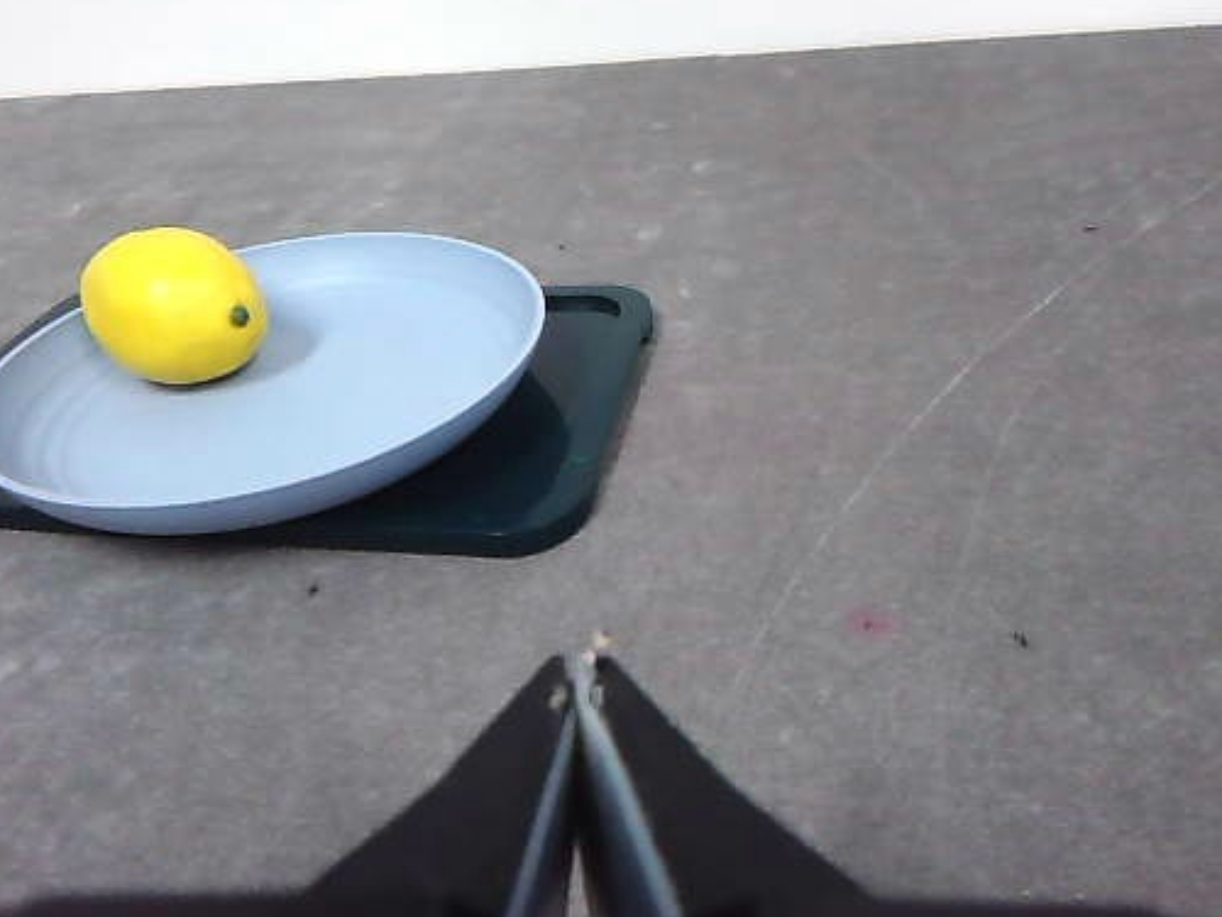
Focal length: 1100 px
[request] Which side of the image centre is crowded by the lemon, right or left? Answer in JSON.
[reply] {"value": "left"}
[request] Suppose a robot must pull the lemon, not push it, so it ends up further off-centre in the image. Which side of the lemon should the gripper hold, right or left? Answer in JSON.
[reply] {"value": "left"}
[request] Pushing the plate at (404, 333) from its right side in the image, would it travel toward the middle or the edge of the photo? Answer in JSON.
[reply] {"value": "the edge"}
